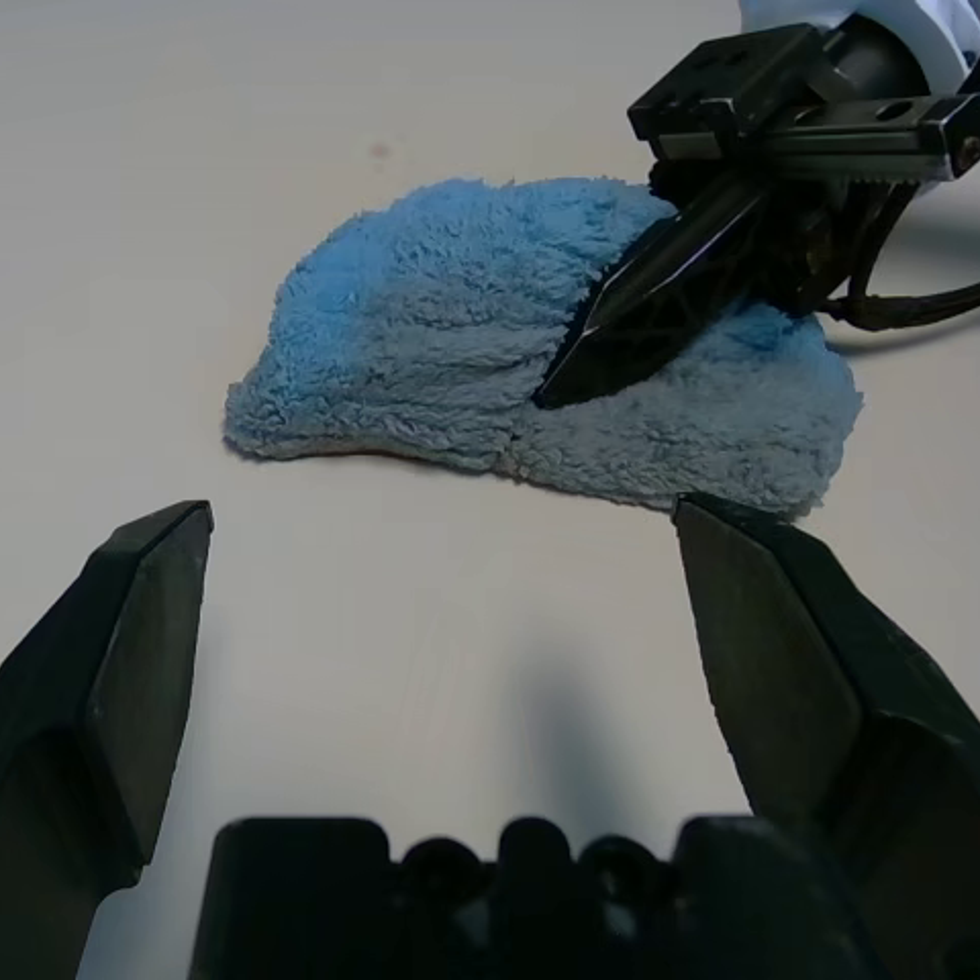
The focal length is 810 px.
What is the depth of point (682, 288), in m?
0.197
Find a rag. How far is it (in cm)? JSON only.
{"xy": [415, 335], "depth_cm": 19.8}
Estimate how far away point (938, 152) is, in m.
0.168
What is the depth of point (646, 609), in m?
0.184
